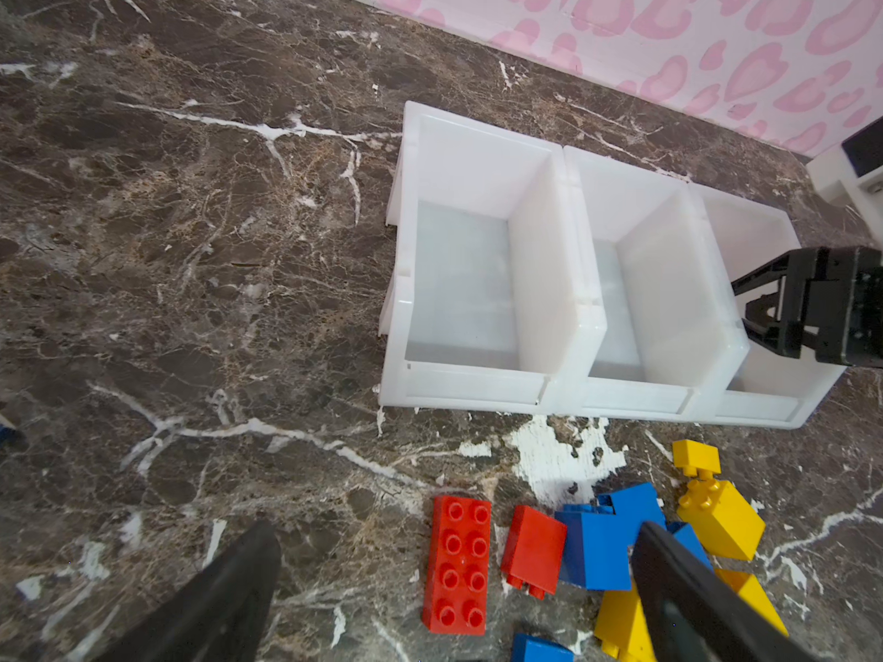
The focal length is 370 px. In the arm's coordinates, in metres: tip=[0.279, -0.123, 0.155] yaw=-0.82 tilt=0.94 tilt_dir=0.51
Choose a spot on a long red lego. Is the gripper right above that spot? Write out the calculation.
Long red lego: pixel (456, 585)
Spot straight below the gripper: (369, 529)
Gap right in the image ≈ 0.047 m
Gap up in the image ≈ -0.026 m
Image right, in the arm's axes = (cos(yaw), sin(yaw)) = (cos(-0.82), sin(-0.82)) = (0.682, -0.731)
Image up, in the arm's axes = (-sin(yaw), cos(yaw)) = (0.731, 0.682)
Move = gap right × image right + gap up × image up = 0.047 × (0.682, -0.731) + (-0.026) × (0.731, 0.682) = (0.013, -0.052) m
Target = tip + move = (0.279, -0.123) + (0.013, -0.052) = (0.292, -0.175) m
Distance to move = √(0.013² + (-0.052)²) = 0.054 m
Lined up (within 0.02 m)? 0.054 ≥ 0.02, so no
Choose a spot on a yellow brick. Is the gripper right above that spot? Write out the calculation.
Yellow brick: pixel (717, 511)
Spot straight below the gripper: (369, 529)
Gap right in the image ≈ 0.239 m
Gap up in the image ≈ 0.007 m
Image right, in the arm's axes = (cos(yaw), sin(yaw)) = (cos(-0.82), sin(-0.82)) = (0.682, -0.731)
Image up, in the arm's axes = (-sin(yaw), cos(yaw)) = (0.731, 0.682)
Move = gap right × image right + gap up × image up = 0.239 × (0.682, -0.731) + 0.007 × (0.731, 0.682) = (0.168, -0.170) m
Target = tip + move = (0.279, -0.123) + (0.168, -0.170) = (0.447, -0.293) m
Distance to move = √(0.168² + (-0.170)²) = 0.239 m
Lined up (within 0.02 m)? 0.239 ≥ 0.02, so no
